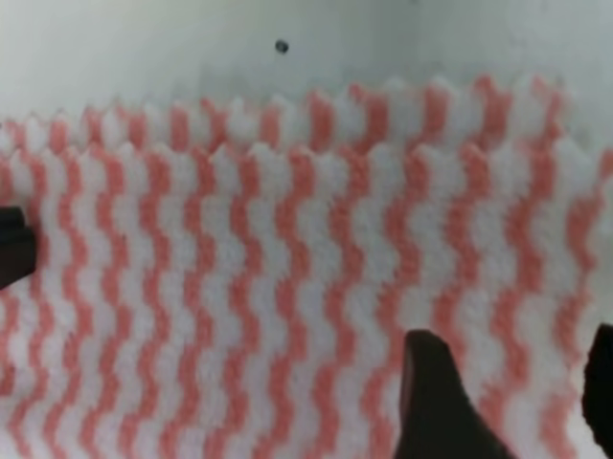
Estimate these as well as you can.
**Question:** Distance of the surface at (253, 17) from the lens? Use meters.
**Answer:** 0.166 m.

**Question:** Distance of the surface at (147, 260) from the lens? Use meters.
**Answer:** 0.173 m.

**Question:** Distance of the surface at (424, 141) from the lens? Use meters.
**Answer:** 0.147 m.

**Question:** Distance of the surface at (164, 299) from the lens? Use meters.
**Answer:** 0.172 m.

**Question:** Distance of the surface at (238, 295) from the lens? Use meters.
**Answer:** 0.163 m.

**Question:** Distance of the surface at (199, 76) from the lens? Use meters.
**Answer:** 0.174 m.

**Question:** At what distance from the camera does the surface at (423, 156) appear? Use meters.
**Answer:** 0.145 m.

